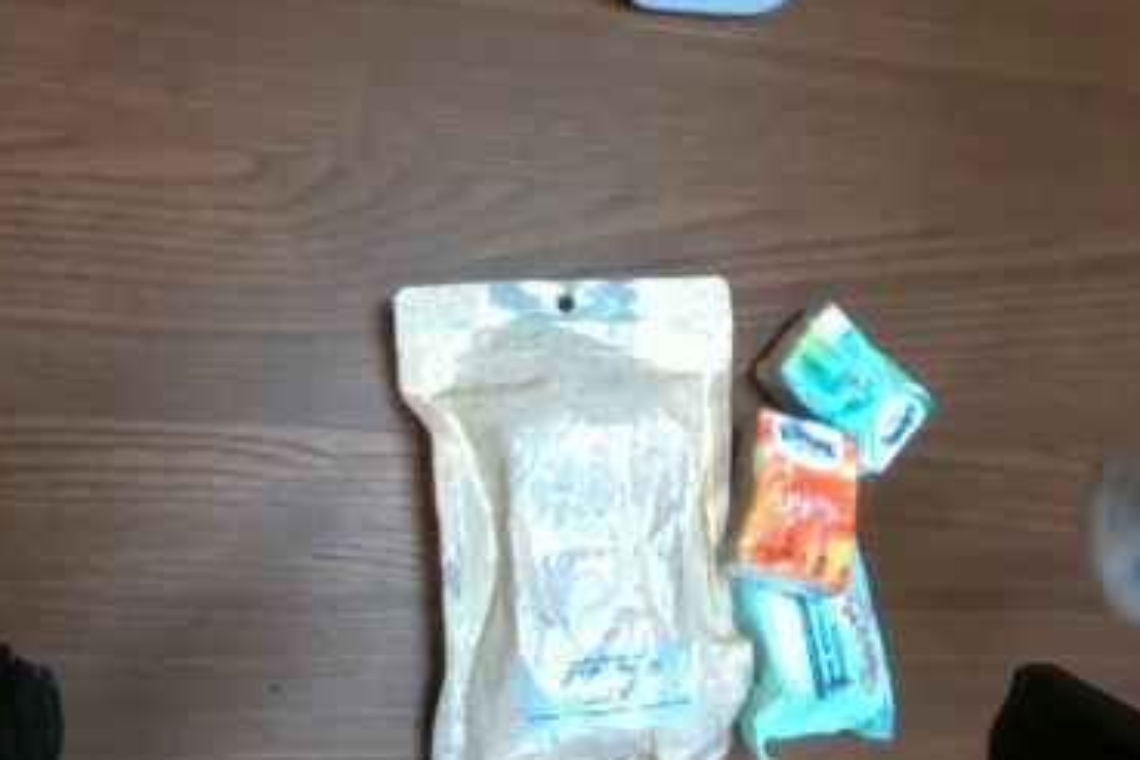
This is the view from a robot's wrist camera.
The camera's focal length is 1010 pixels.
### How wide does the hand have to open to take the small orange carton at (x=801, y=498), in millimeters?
49 millimeters

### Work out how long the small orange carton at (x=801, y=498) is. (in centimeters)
7.4 centimeters

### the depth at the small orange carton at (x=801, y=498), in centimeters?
44.3 centimeters

